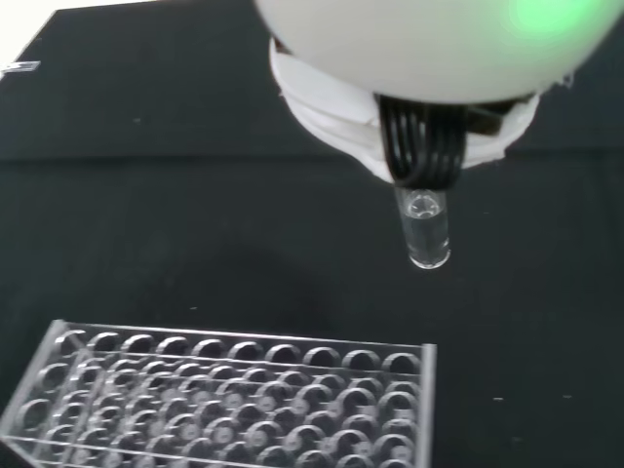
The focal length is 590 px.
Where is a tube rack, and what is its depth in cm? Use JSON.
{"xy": [224, 400], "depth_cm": 41.3}
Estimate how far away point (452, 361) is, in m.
0.423
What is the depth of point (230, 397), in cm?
41.3
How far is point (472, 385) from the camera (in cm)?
40.9
